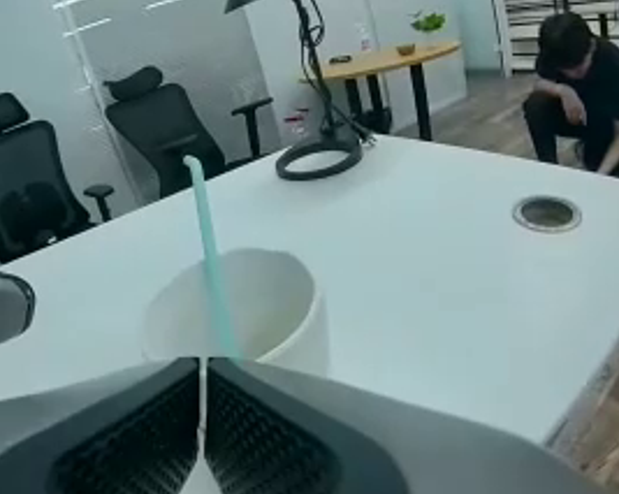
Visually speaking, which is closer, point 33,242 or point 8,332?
point 8,332

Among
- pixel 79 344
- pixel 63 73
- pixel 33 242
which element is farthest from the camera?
pixel 63 73

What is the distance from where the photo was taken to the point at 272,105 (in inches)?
88.23

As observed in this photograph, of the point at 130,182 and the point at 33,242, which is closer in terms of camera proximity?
the point at 33,242

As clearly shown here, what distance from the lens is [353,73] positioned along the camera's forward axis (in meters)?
1.654

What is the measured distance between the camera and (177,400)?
0.093 m

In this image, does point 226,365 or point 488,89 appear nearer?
point 226,365

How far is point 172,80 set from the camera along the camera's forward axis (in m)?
1.833

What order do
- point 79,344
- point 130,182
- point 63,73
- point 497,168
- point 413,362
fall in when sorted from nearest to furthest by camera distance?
point 413,362 < point 79,344 < point 497,168 < point 63,73 < point 130,182

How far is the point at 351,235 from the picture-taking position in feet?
1.227

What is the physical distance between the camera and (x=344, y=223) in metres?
0.395

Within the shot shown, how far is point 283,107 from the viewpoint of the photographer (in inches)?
90.49

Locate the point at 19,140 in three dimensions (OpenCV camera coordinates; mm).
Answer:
(-1290, -457, 1177)

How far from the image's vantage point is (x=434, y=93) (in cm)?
308.7

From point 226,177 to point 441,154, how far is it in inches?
14.02

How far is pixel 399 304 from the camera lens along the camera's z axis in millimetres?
279

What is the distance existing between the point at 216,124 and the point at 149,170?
53.0 cm

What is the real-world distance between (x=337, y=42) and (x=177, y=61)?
121.8 cm

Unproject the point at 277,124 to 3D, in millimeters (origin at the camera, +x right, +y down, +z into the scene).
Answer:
(-201, -841, 2316)

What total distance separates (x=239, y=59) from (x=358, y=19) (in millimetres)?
1057

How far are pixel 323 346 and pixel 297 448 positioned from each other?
95mm

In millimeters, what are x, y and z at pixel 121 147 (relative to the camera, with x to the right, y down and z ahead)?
(-1101, -582, 1813)

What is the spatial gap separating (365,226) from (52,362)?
343 mm
